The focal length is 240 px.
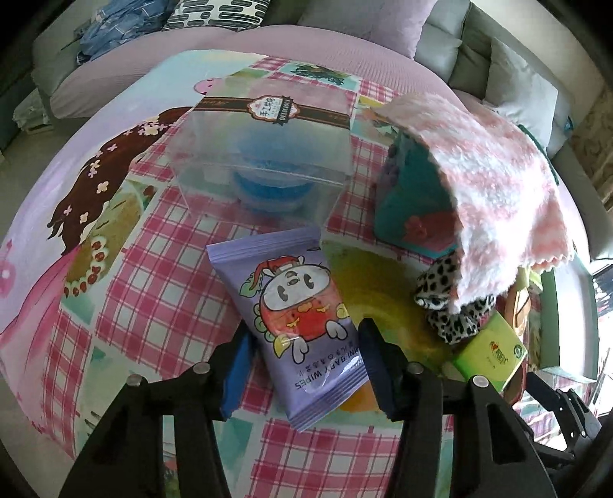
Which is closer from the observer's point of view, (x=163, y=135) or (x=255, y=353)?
(x=255, y=353)

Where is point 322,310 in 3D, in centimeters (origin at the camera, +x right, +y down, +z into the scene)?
(0.8, 2.1, 10.6)

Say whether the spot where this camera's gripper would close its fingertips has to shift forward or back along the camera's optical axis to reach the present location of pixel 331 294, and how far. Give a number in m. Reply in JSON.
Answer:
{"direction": "back", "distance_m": 0.021}

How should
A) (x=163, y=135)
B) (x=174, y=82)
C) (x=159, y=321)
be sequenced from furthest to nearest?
1. (x=174, y=82)
2. (x=163, y=135)
3. (x=159, y=321)

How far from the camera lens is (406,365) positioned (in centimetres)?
7.5

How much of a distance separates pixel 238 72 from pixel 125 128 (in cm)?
17.0

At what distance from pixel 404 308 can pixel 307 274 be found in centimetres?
7.2

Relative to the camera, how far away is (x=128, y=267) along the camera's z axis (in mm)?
117

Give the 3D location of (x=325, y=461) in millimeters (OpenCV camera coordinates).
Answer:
(11, 108, 95)

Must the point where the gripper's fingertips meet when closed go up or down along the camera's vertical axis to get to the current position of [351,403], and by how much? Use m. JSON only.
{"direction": "down", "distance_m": 0.042}

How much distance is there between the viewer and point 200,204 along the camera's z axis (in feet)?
0.424

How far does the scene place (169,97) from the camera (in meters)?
0.188

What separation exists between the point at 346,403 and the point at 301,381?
0.038 m

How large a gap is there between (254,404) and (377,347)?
0.069 m

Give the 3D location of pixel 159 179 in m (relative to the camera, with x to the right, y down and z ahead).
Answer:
(-0.110, -0.064, 0.144)

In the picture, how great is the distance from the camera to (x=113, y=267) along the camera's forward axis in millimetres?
115

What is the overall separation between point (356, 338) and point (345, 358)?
0.036 ft

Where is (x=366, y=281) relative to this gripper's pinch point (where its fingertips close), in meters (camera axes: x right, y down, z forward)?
(0.038, -0.024, 0.012)

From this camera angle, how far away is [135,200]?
0.440ft

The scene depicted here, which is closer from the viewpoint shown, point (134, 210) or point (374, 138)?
point (134, 210)

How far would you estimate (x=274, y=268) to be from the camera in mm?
108

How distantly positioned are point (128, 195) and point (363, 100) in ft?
0.928

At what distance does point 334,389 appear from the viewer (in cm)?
10.0

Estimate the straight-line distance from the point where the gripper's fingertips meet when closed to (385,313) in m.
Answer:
0.049

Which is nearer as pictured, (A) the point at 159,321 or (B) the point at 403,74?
(A) the point at 159,321

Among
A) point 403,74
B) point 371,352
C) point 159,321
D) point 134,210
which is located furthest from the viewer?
point 403,74

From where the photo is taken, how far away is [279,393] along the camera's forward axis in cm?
9.5
